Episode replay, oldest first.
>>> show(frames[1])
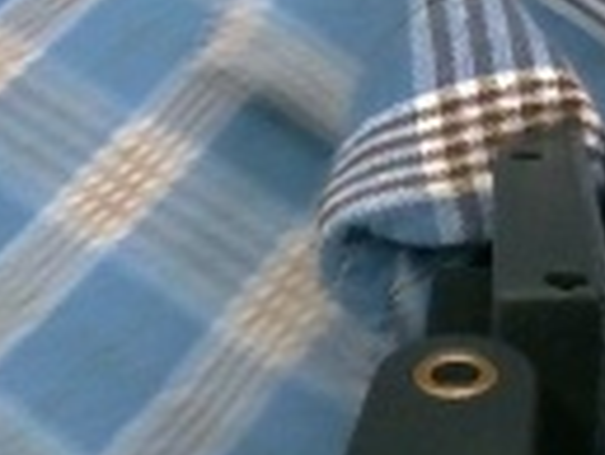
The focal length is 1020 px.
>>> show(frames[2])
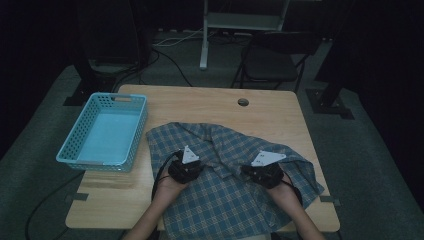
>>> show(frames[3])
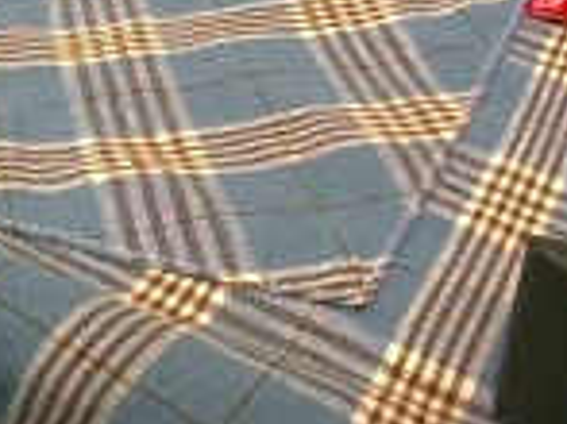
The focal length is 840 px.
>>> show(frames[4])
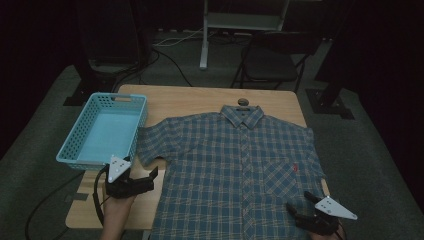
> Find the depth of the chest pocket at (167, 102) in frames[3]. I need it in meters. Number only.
0.165
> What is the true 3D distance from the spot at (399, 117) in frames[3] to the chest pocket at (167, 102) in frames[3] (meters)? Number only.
0.046
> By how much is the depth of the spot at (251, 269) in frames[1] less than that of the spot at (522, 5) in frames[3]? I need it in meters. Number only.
0.040
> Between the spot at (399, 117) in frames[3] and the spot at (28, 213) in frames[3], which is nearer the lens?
spot at (28, 213) in frames[3]
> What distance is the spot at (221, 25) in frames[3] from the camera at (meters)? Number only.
0.182
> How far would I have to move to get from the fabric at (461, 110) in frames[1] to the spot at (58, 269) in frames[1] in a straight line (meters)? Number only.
0.069
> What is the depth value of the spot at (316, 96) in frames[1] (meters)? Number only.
0.166
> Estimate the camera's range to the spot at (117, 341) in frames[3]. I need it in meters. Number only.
0.108
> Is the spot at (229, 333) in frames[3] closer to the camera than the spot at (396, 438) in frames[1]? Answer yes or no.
no
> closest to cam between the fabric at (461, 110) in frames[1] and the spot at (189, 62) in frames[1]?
fabric at (461, 110) in frames[1]
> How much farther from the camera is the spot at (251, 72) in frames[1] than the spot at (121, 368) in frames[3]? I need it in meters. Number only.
0.068
